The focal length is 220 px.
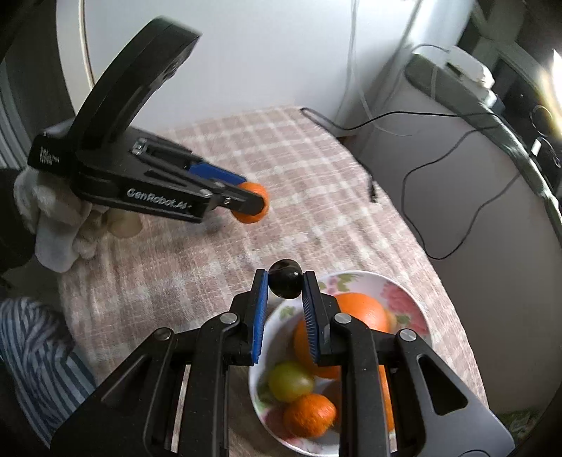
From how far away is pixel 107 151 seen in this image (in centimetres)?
8.4

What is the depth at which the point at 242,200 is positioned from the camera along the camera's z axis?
0.524 feet

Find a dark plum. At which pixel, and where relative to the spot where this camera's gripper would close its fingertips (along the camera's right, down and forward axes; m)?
(284, 283), offset (0.000, -0.002, -0.010)

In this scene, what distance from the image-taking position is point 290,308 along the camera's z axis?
0.534ft

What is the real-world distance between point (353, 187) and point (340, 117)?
31.5 centimetres

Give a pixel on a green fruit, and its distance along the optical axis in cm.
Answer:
[290, 380], 12.1 cm

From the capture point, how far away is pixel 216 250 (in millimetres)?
209

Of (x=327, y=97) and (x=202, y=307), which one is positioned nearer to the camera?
(x=202, y=307)

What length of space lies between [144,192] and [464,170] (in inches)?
21.13

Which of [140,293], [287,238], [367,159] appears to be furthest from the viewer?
[367,159]

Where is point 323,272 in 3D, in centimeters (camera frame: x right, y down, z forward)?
(4.3, 5.1, 21.6)

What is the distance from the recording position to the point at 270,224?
9.30 inches

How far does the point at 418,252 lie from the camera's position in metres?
0.254

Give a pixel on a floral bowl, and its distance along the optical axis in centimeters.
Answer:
[403,293], 18.1 centimeters

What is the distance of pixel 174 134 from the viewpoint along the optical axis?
28.8cm

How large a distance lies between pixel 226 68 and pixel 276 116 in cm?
12.4

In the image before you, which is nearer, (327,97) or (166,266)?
(166,266)

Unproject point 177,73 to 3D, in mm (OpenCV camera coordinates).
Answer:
(-158, -224, 241)

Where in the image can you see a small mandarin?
(308,415)

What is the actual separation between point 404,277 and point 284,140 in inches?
10.07

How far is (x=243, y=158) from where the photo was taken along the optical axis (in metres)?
0.280
